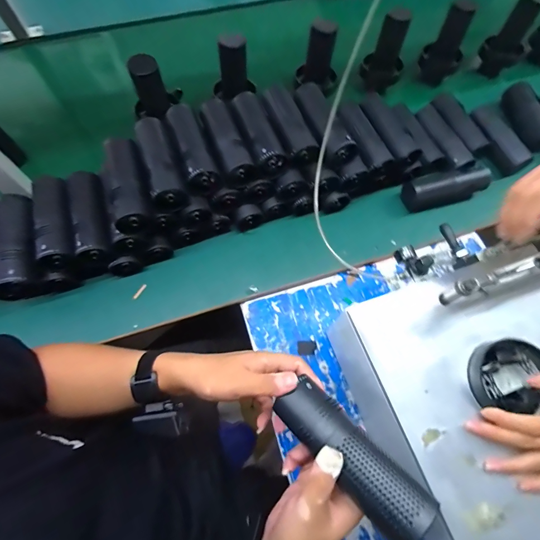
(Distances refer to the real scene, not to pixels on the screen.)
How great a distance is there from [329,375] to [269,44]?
3.060 ft

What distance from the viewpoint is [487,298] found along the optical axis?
43.7cm

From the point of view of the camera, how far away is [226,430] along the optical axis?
39.95 inches

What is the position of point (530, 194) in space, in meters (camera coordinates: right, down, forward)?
(0.264, -0.077, 0.322)

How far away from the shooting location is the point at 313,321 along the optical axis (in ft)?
1.896

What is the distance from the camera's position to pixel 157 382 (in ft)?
1.203

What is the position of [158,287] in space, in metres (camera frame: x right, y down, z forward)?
(-0.203, 0.031, 0.577)

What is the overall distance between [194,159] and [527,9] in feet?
2.810

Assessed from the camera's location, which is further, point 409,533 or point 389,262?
point 389,262

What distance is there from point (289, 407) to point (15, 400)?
25.9 cm

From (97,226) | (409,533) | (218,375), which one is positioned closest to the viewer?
(409,533)

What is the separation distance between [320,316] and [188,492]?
33.3 centimetres

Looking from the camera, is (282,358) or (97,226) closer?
(282,358)

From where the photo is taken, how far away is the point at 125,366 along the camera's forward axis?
1.271ft

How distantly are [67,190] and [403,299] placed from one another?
566 mm

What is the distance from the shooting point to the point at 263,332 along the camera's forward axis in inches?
22.42

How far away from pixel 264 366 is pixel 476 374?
26.7 centimetres

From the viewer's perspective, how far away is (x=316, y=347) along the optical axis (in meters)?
0.562

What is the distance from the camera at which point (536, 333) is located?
1.361ft

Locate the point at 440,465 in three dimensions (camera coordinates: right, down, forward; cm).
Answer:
(19.3, 22.1, 35.7)

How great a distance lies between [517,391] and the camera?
416 millimetres

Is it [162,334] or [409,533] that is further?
[162,334]

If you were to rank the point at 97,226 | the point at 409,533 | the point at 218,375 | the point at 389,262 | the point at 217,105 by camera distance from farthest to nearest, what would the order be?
the point at 389,262
the point at 217,105
the point at 97,226
the point at 218,375
the point at 409,533
